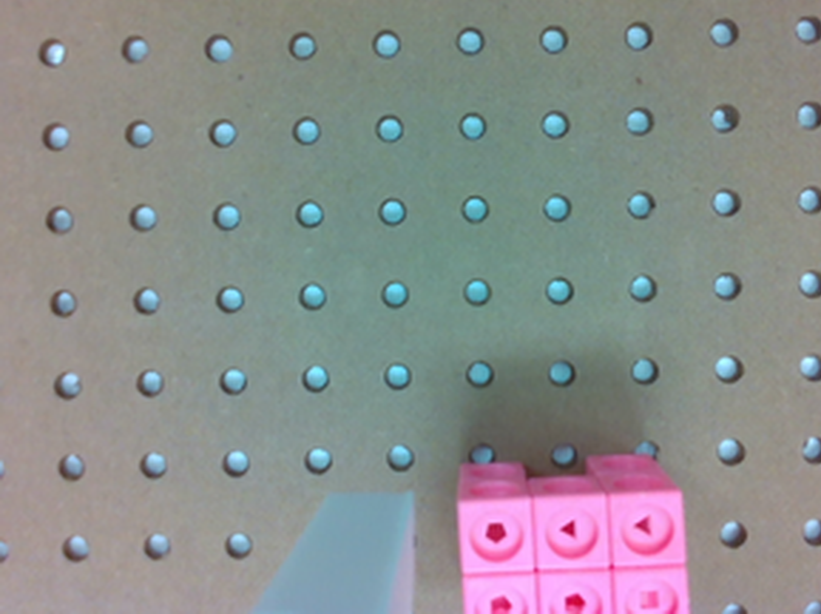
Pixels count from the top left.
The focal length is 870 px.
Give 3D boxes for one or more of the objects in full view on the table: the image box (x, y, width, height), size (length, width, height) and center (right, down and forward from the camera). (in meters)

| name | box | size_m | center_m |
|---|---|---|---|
| pink plastic cube block | [588, 455, 99, 114] | [0.021, 0.020, 0.040] | [0.063, 0.055, 0.248] |
| pink plastic cube block | [457, 463, 77, 111] | [0.021, 0.019, 0.040] | [0.024, 0.058, 0.250] |

